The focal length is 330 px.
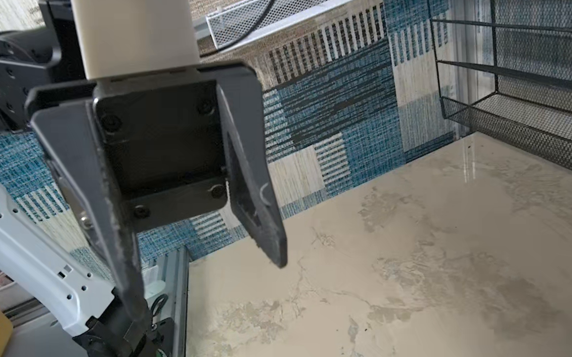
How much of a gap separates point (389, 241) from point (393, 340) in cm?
18.3

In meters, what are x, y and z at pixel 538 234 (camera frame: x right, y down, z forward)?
(0.366, 0.078, 0.481)

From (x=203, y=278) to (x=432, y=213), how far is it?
0.452 metres

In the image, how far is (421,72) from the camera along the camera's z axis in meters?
0.763

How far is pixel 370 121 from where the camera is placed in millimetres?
777

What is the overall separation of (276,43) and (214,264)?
0.433 m

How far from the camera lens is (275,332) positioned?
1.609 feet

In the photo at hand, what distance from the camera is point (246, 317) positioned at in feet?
1.751

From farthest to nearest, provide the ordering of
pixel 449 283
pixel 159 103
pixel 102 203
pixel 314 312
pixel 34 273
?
pixel 314 312
pixel 449 283
pixel 34 273
pixel 159 103
pixel 102 203

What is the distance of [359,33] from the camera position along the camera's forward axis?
2.304 feet

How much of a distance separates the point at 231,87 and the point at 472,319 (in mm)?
415

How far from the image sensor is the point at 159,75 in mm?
155

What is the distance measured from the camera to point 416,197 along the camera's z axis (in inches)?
25.36

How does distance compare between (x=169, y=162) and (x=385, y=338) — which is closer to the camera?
(x=169, y=162)

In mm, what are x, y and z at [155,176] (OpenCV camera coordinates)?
(-65, 0, 166)

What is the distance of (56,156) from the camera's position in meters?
0.121

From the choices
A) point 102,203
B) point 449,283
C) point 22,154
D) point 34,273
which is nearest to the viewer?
point 102,203

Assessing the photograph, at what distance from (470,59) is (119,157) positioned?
2.566 ft

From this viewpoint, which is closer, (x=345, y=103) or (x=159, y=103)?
(x=159, y=103)

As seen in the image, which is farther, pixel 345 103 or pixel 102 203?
pixel 345 103

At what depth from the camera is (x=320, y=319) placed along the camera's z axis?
0.482m

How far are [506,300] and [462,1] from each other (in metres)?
0.557

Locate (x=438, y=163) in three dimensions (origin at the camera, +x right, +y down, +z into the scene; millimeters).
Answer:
(323, -26, 715)
